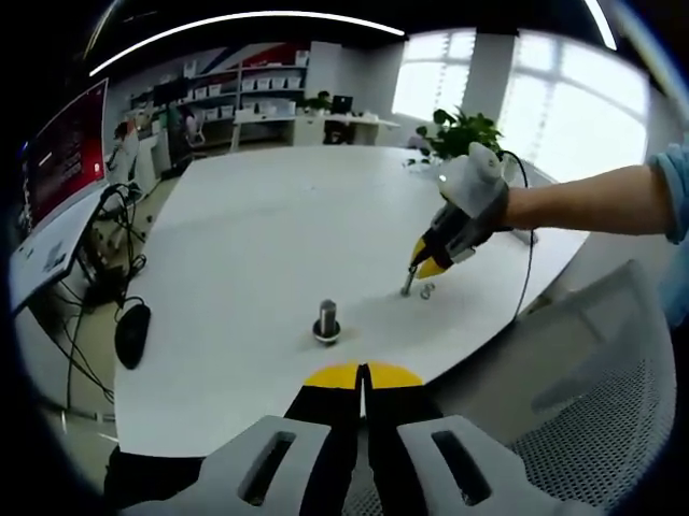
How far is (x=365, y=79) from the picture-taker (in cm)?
399.1

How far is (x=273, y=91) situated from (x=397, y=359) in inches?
223.02

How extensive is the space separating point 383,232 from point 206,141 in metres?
5.33

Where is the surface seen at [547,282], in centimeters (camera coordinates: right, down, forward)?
(52.0, 5.5, 46.2)

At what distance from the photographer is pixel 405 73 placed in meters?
3.41

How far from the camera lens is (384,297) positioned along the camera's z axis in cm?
36.9

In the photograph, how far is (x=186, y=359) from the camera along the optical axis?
0.23 m

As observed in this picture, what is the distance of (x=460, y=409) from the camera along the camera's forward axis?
0.23m

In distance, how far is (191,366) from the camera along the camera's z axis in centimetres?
22.0

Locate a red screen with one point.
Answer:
(67,151)

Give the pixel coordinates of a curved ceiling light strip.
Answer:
(267,14)

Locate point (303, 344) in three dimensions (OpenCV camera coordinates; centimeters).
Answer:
(-7.3, 11.0, 28.5)

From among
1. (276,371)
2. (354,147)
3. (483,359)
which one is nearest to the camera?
(276,371)

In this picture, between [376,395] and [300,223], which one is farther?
[300,223]

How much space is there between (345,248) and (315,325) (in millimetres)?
195

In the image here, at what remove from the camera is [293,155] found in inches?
37.42

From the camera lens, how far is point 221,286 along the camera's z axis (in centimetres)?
33.4

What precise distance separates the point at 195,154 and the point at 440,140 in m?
4.22

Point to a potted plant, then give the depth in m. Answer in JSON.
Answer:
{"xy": [461, 134], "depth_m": 0.808}

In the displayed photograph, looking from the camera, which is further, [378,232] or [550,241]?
[550,241]

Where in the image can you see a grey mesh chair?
(603, 398)
